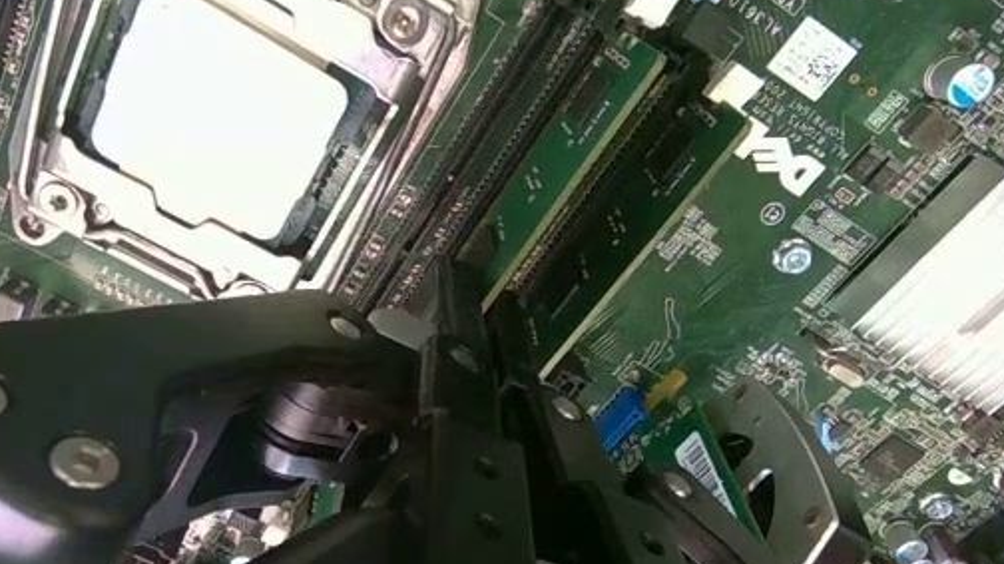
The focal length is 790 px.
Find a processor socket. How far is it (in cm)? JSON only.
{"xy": [242, 82], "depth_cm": 15.3}
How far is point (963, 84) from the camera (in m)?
0.14
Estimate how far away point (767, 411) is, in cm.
15.3
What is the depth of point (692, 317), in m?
0.18
